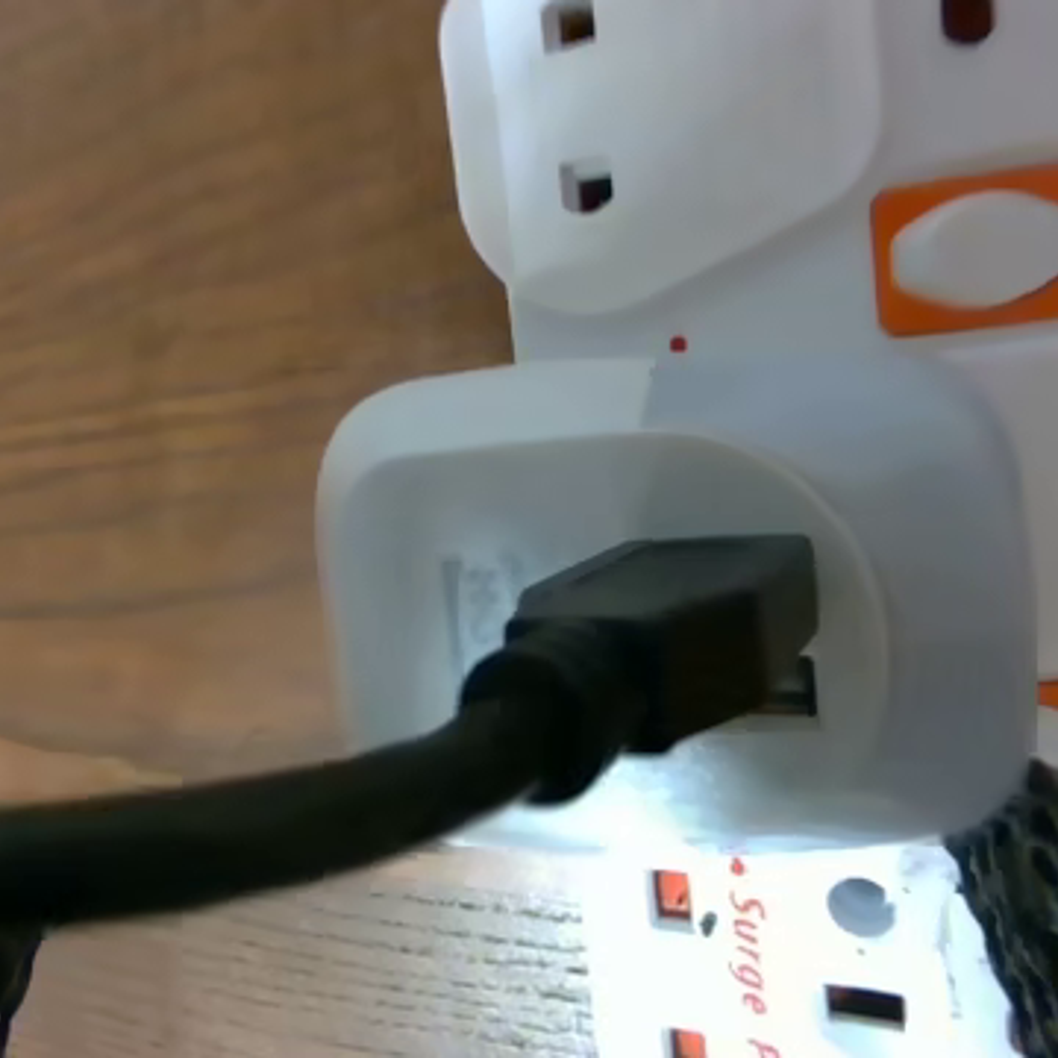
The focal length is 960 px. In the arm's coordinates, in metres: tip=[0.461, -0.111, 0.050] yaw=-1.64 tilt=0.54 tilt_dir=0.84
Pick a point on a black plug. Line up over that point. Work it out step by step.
Black plug: at (665, 639)
Where the gripper would land: (620, 712)
Error right in the image ≈ 0.027 m
Error up in the image ≈ 0.033 m
Image right, in the arm's axes = (cos(yaw), sin(yaw)) = (cos(-1.64), sin(-1.64)) = (-0.069, -0.998)
Image up, in the arm's axes = (-sin(yaw), cos(yaw)) = (0.998, -0.069)
Move = error right * image right + error up * image up = 0.027 * (-0.069, -0.998) + 0.033 * (0.998, -0.069) = (0.031, -0.029) m
New position = tip + move = (0.461, -0.111) + (0.031, -0.029) = (0.492, -0.140) m
Length of the move = sqrt(0.031^2 + (-0.029)^2) = 0.042 m
Lined up to begin with (within 0.02 m)? 0.042 >= 0.02, so no
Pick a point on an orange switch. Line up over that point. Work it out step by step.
Orange switch: at (985, 242)
Where the gripper would land: (620, 712)
Error right in the image ≈ 0.045 m
Error up in the image ≈ 0.063 m
Image right, in the arm's axes = (cos(yaw), sin(yaw)) = (cos(-1.64), sin(-1.64)) = (-0.069, -0.998)
Image up, in the arm's axes = (-sin(yaw), cos(yaw)) = (0.998, -0.069)
Move = error right * image right + error up * image up = 0.045 * (-0.069, -0.998) + 0.063 * (0.998, -0.069) = (0.060, -0.049) m
New position = tip + move = (0.461, -0.111) + (0.060, -0.049) = (0.521, -0.160) m
Length of the move = sqrt(0.060^2 + (-0.049)^2) = 0.077 m
Lined up to begin with (within 0.02 m)? 0.077 >= 0.02, so no
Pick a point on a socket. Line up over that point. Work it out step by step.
Socket: at (759, 119)
Where the gripper would land: (620, 712)
Error right in the image ≈ 0.023 m
Error up in the image ≈ 0.077 m
Image right, in the arm's axes = (cos(yaw), sin(yaw)) = (cos(-1.64), sin(-1.64)) = (-0.069, -0.998)
Image up, in the arm's axes = (-sin(yaw), cos(yaw)) = (0.998, -0.069)
Move = error right * image right + error up * image up = 0.023 * (-0.069, -0.998) + 0.077 * (0.998, -0.069) = (0.075, -0.028) m
New position = tip + move = (0.461, -0.111) + (0.075, -0.028) = (0.536, -0.139) m
Length of the move = sqrt(0.075^2 + (-0.028)^2) = 0.080 m
Lined up to begin with (within 0.02 m)? 0.080 >= 0.02, so no
